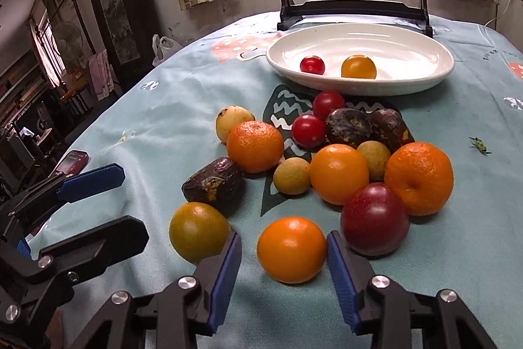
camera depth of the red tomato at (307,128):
18 centimeters
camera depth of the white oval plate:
27 centimeters
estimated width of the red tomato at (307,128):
3 centimeters
